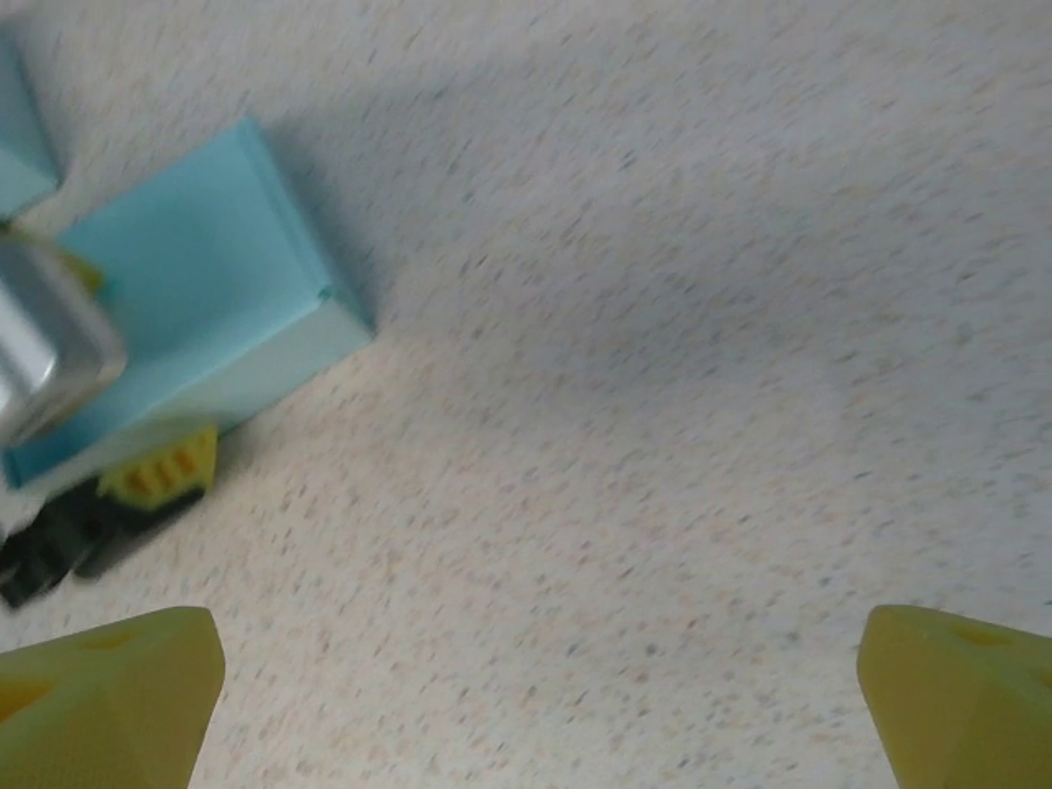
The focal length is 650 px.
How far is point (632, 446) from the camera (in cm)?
25.5
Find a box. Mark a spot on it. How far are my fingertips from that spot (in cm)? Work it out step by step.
Where the fingertips would meet: pixel (537, 640), depth ≈ 9.3 cm
Box: pixel (227, 299), depth ≈ 25.4 cm
Forward = object depth - fingertip depth = 25.4 - 9.3 = 16.1 cm
Right of the fingertips ≈ -12.1 cm
Down from the fingertips ≈ -7.5 cm
Distance = sqrt(forward^2 + right^2 + down^2) = sqrt(16.1^2 + (-12.1)^2 + (-7.5)^2) = 21.5 cm
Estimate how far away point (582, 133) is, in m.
0.295
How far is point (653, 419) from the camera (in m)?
0.256
